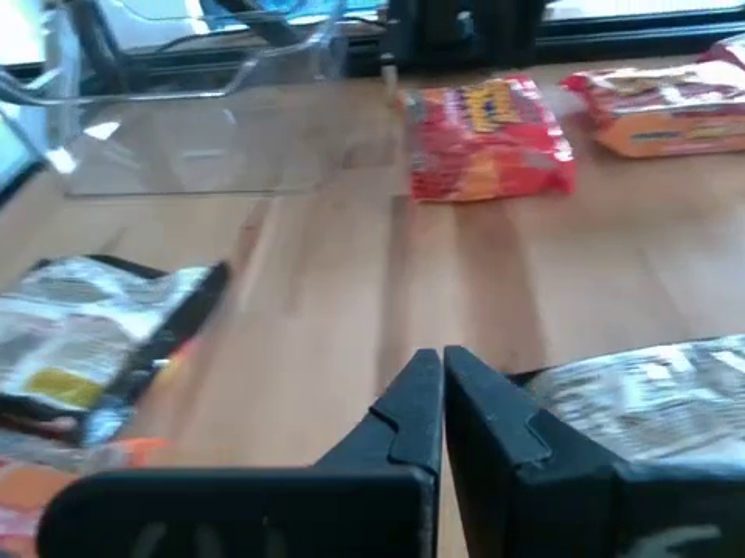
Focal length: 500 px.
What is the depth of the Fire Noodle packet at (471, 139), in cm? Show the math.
Actual span ~ 10.9 cm
Endpoints: (409, 145), (562, 132)
Apparent span = sqrt((562 - 409)**2 + (145 - 132)**2) = 154 px
Depth = focal length * actual span / apparent span = 500 * 10.9 / 154 = 35.4 cm
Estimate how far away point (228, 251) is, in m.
0.335
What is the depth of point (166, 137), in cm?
36.2
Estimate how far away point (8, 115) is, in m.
0.356
